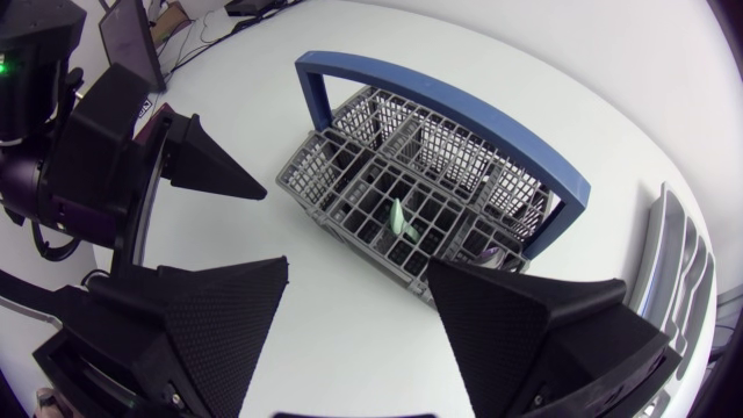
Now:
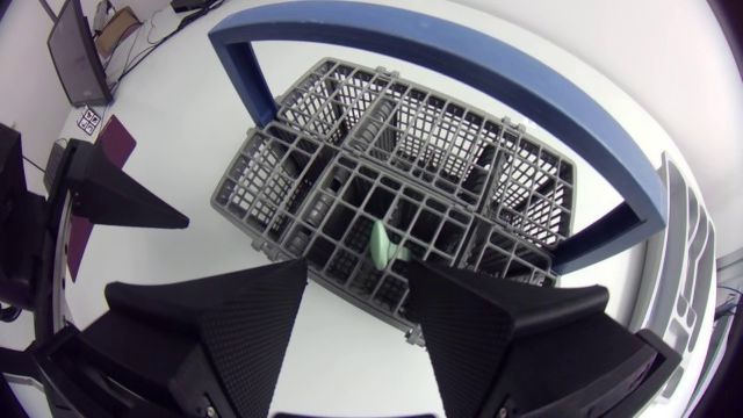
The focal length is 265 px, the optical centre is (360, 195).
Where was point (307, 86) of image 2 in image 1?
[354, 104]
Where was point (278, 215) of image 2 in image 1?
[327, 193]
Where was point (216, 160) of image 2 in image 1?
[268, 155]
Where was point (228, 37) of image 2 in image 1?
[309, 68]
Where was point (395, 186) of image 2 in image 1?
[411, 181]
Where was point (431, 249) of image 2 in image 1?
[432, 225]
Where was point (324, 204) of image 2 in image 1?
[361, 189]
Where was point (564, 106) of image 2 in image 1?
[496, 129]
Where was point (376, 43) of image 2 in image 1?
[402, 92]
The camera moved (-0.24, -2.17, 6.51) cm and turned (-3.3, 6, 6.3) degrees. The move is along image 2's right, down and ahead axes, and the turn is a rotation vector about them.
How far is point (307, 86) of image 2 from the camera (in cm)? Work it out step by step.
Same point in image 1: (354, 104)
Lens distortion: too large to triangulate
Depth: about 19.2 cm
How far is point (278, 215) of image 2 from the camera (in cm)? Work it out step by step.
Same point in image 1: (327, 193)
Lens distortion: small
Without the rotation = (327, 193) rotated by (3.3, -6, -6.3) degrees = (297, 183)
Shift in y = 183 - 215 = -32 px
Pixels from centre = 183 - 195 = -12 px
Depth = (focal length * move down - pixels from centre * move ahead) / shift = (265 * (-2.17) - (-12) * 6.51) / (-32) = (-575.05 - (-78.12)) / (-32) = -496.93 / (-32) = 15.5 cm
